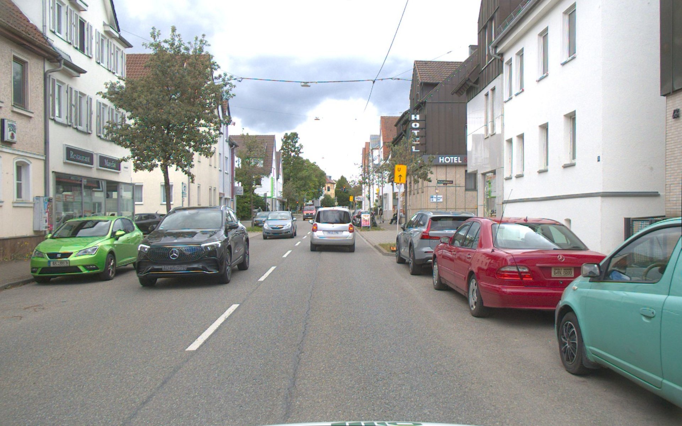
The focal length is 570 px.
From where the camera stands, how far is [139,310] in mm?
9072

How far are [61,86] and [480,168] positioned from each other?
16.7m

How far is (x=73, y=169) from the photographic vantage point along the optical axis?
20763mm

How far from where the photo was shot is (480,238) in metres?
9.35

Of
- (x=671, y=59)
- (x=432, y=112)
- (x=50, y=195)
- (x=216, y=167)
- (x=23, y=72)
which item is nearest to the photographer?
(x=671, y=59)

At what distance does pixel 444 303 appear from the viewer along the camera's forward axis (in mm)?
9624

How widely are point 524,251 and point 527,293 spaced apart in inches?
22.2

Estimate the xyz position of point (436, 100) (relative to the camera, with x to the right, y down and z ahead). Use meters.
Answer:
(6.02, -6.98, 38.65)

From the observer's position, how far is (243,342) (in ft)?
21.9

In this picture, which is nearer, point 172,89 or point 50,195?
point 50,195

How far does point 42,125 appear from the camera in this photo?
18.6 metres

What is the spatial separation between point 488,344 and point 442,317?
1.89 meters

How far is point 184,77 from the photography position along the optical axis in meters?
20.8

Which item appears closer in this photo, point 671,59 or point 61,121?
point 671,59

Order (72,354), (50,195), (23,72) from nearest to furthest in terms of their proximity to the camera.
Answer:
(72,354)
(23,72)
(50,195)

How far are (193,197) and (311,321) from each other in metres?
31.8

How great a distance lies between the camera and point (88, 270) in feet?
41.3

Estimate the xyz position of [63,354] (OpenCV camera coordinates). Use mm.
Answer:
(-3146, 1539, 6378)

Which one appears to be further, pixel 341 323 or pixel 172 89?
pixel 172 89

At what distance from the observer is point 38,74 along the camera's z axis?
18386 mm

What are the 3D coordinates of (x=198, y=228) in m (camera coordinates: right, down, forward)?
(-3.67, 0.45, 14.24)

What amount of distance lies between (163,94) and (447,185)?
20.6m

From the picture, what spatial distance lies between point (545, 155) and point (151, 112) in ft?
42.8
